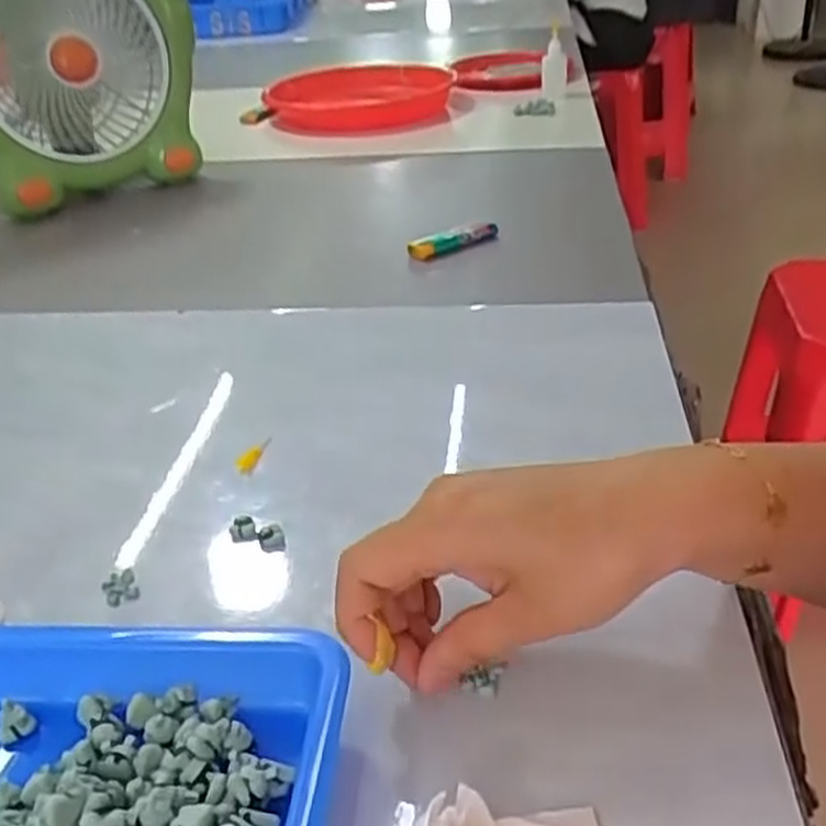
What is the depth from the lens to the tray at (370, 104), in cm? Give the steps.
Edge pixels: (262, 105), (451, 93)
Real size across the line of sight: about 23.9 cm
Size in pixels = sqrt((451 - 262)^2 + (105 - 93)^2) = 189 px
Focal length: about 850 px
Distance = focal length * real size / size in pixels = 850 * 23.9 / 189 = 107.5 cm
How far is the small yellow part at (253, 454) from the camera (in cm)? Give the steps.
Edge pixels: (269, 438), (243, 474)
Real size across the line of sight: about 2.3 cm
Size in pixels = sqrt((269 - 243)^2 + (474 - 438)^2) = 44 px
Distance = focal length * real size / size in pixels = 850 * 2.3 / 44 = 44.4 cm
